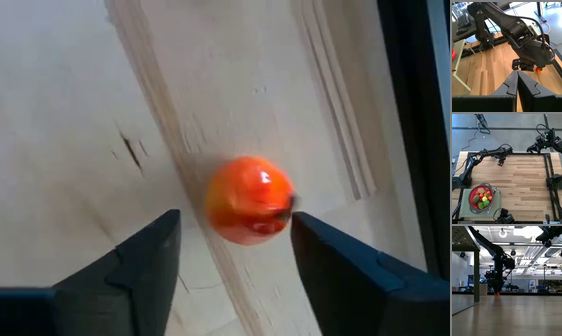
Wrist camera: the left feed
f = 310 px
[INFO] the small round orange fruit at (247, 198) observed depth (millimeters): 105
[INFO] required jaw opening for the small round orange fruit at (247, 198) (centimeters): 3.2
